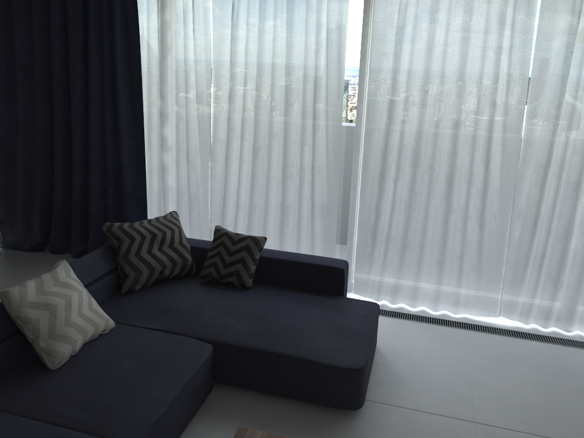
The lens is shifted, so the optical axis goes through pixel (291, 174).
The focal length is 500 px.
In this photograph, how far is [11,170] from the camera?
480 cm

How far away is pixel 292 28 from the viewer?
3864 mm

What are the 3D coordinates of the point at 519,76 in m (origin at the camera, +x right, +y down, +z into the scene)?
(1.58, -0.68, 3.49)

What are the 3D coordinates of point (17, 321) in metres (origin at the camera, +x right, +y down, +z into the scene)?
(-1.34, 0.72, 2.47)

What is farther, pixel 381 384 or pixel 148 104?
pixel 148 104

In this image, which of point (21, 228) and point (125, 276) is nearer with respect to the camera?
point (125, 276)

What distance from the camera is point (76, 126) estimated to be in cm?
445

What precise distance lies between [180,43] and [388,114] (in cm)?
181

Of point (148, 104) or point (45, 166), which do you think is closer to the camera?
point (148, 104)

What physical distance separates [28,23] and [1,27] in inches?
10.3

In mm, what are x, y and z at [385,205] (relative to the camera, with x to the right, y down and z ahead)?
(733, 242, 3937)

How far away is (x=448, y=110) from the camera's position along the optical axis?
370cm

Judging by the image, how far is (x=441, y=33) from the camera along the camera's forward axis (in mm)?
3600

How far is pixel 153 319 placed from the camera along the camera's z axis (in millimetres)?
3061

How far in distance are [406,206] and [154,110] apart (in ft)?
7.48

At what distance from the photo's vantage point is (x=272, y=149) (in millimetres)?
4125

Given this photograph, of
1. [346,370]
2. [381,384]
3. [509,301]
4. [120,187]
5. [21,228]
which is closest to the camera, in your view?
[346,370]

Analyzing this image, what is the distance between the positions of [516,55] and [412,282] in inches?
72.8

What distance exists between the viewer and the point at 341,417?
2.71 metres

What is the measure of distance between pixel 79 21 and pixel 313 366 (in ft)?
11.1

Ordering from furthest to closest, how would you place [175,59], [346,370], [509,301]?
[175,59], [509,301], [346,370]

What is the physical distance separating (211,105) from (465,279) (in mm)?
2495

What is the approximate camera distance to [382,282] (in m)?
4.02
